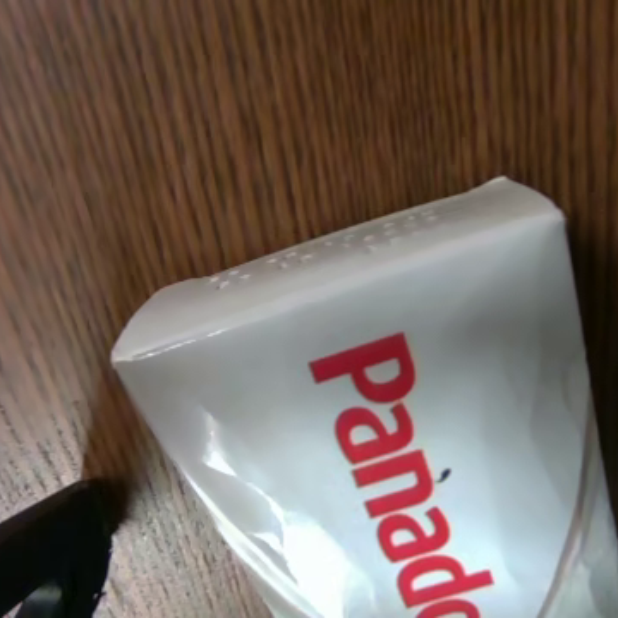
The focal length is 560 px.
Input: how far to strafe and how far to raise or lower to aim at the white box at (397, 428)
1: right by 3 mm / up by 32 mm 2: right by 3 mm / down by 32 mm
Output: 1
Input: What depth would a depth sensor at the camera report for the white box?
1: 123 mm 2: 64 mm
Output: 2
